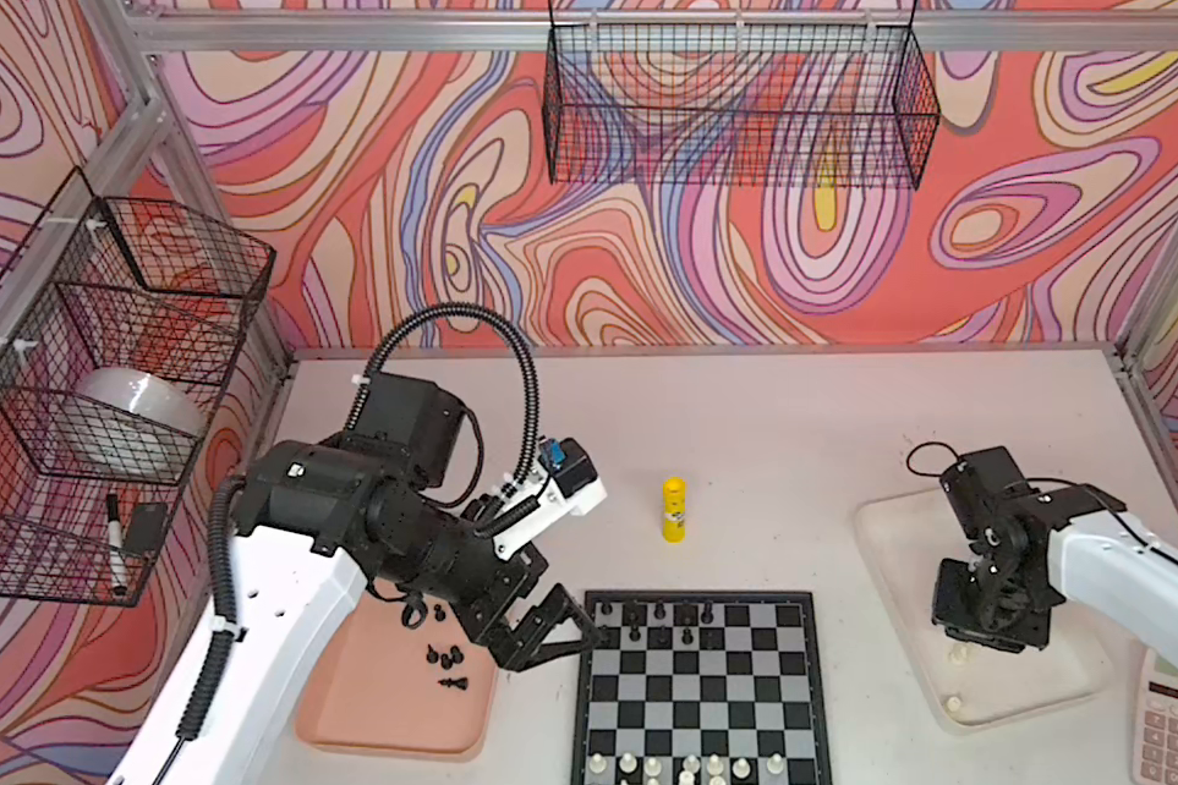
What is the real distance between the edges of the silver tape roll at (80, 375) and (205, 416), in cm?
11.5
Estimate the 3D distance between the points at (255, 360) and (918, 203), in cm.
90.2
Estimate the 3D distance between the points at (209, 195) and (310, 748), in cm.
64.5
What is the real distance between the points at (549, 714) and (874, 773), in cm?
32.7
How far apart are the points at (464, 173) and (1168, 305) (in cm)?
93.8
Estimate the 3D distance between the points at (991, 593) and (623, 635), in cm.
37.6
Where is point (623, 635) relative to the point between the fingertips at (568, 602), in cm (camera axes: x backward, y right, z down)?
-22.9, 3.2, 7.7
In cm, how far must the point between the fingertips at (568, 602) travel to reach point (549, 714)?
25.7
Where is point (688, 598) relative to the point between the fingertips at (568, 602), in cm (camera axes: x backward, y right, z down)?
-24.8, 10.1, 4.2
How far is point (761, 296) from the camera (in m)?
1.227
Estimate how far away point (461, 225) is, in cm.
112.4
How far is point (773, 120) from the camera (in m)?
1.034
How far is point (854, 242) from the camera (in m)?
1.157
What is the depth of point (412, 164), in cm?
106.0
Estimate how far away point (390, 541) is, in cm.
51.9
